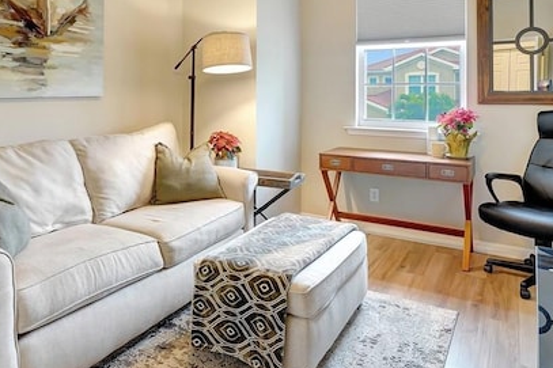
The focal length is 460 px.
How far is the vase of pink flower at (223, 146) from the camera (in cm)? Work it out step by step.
Edge pixels: (224, 131), (224, 166)
Real size ≈ 25.5 cm
Size in pixels = 166 - 131 = 35 px
Depth = focal length * real size / size in pixels = 460 * 25.5 / 35 = 335.1 cm
